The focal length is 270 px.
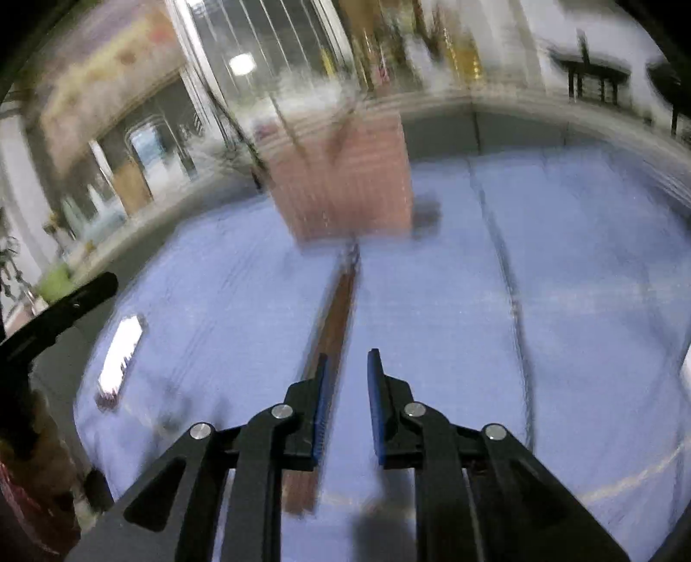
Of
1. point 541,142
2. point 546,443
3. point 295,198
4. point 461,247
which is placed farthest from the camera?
point 541,142

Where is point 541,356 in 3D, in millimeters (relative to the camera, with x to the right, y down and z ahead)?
(140, 44, 152)

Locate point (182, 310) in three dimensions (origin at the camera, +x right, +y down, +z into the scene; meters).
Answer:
(-0.236, 0.021, 0.322)

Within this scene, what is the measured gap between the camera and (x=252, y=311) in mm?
279

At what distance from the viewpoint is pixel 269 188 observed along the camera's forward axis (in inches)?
11.11

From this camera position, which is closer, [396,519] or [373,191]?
[396,519]

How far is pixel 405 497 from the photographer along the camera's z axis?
125 mm

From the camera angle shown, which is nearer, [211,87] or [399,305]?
[399,305]

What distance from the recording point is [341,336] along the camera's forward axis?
22.3 cm

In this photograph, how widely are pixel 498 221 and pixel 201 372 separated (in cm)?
36.5

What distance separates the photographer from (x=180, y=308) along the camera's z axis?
0.327 metres

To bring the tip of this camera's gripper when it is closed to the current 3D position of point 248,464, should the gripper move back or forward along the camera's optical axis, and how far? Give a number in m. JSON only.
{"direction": "back", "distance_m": 0.073}

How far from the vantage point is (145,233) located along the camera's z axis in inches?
26.29

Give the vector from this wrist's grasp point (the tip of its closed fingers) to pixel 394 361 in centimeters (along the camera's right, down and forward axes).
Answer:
(3.3, 1.3, 6.4)

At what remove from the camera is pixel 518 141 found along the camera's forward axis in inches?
21.93

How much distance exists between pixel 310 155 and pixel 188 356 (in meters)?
0.282

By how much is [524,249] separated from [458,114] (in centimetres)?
73.8

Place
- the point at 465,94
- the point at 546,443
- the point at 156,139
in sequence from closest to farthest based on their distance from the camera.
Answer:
1. the point at 546,443
2. the point at 465,94
3. the point at 156,139

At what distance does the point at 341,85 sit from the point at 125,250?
3.714 ft

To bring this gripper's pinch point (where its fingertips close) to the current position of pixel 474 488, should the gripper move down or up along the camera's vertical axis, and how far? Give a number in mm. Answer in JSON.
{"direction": "down", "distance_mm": 21}

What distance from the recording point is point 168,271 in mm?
423

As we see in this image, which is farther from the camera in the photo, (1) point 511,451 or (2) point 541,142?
(2) point 541,142

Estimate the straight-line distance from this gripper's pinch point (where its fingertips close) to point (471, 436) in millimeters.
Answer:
72

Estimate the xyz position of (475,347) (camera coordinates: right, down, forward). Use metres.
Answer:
(0.094, 0.039, 0.178)

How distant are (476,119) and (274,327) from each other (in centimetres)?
91.5

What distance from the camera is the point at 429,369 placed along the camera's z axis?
0.590 feet

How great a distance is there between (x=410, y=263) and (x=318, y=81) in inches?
46.40
